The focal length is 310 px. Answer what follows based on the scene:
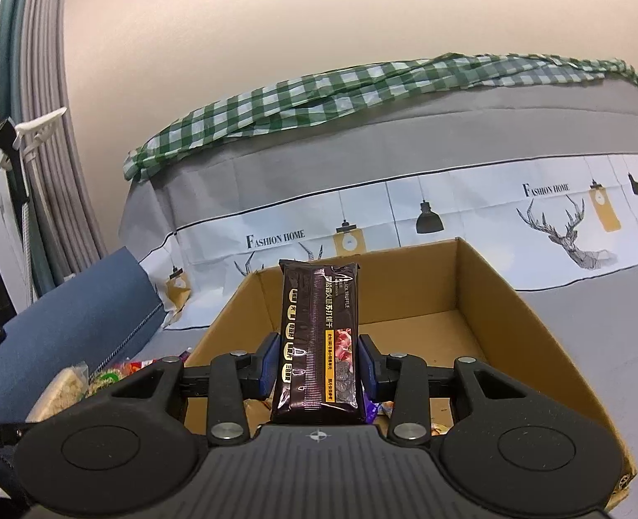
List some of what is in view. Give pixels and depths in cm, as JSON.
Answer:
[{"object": "cardboard box", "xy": [509, 289], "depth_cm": 23.0}, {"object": "dark biscuit pack", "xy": [316, 334], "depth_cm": 13.1}]

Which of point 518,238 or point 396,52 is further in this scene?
point 396,52

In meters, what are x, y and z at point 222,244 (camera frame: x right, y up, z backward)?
(-0.214, 0.034, -0.664)

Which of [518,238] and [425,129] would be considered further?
[425,129]

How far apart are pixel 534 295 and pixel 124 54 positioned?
131.2 cm

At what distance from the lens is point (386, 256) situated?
0.377 meters

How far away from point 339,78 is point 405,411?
703mm

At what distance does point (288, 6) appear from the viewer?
65.0cm

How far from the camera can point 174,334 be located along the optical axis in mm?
536

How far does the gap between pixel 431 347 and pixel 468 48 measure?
2.502 feet

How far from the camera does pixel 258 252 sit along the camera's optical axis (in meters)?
0.661

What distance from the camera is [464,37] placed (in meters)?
0.601

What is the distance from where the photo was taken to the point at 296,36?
0.679 m

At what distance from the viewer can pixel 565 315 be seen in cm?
34.1

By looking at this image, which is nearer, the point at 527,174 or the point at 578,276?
the point at 578,276

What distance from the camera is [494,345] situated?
0.268 meters

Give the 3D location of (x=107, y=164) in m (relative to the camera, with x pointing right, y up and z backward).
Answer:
(-0.749, 0.341, -0.871)

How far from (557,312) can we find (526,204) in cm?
28.4
